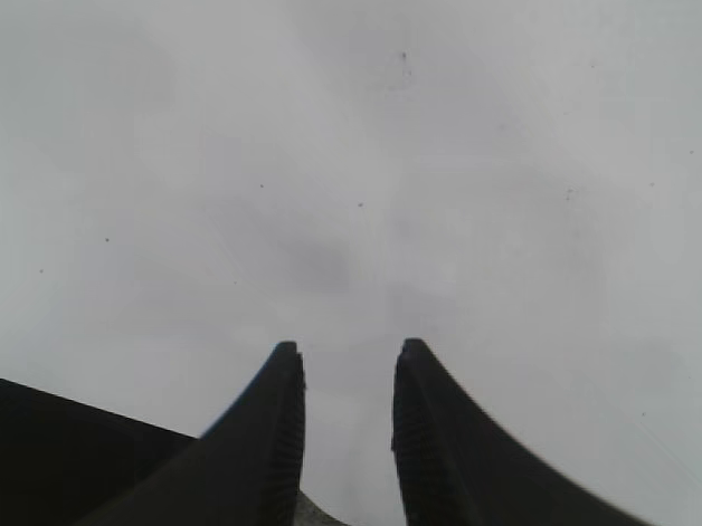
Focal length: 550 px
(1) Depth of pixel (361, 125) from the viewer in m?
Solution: 0.201 m, roughly.
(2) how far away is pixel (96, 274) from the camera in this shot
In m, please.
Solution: The depth is 0.232 m.
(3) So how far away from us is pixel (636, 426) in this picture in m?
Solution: Maybe 0.251 m.
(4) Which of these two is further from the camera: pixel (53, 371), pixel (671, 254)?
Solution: Pixel (53, 371) sits farther back.
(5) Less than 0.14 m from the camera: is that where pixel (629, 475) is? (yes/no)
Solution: No
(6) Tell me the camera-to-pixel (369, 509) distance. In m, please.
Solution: 0.278 m.
